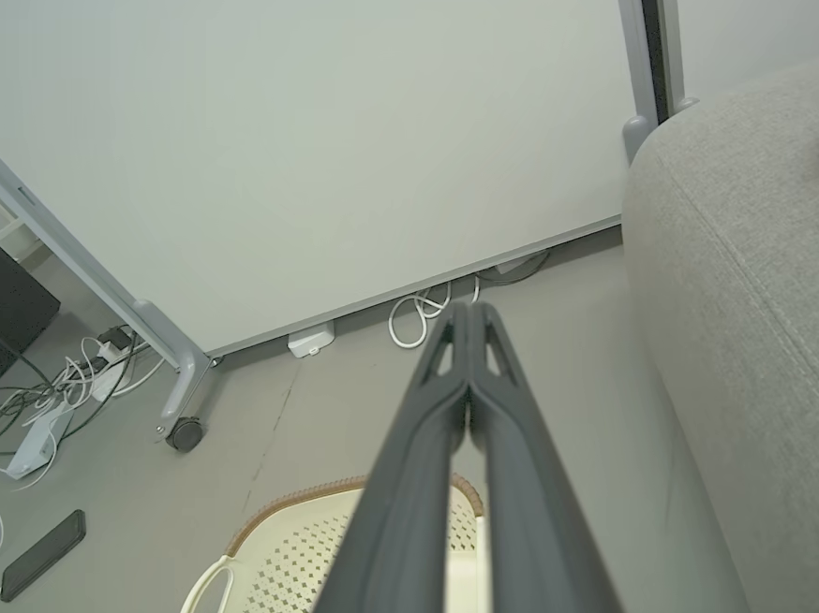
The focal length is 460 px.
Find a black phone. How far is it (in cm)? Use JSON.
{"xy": [60, 540], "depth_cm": 79.1}
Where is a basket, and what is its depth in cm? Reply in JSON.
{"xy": [276, 559], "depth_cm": 50.2}
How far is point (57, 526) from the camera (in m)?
0.82
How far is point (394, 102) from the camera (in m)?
0.67
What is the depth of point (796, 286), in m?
0.24
